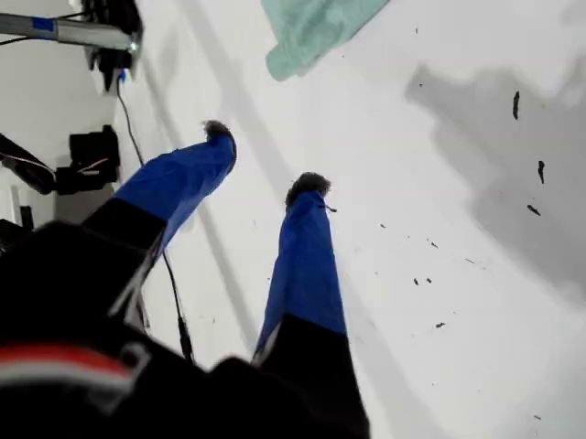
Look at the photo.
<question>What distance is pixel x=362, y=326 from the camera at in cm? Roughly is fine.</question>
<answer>28</answer>
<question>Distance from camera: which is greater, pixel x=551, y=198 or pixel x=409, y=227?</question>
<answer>pixel x=409, y=227</answer>
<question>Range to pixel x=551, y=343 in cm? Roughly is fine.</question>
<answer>18</answer>
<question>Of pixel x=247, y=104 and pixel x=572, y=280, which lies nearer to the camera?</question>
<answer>pixel x=572, y=280</answer>
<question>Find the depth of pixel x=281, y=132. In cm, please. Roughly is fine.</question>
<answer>32</answer>
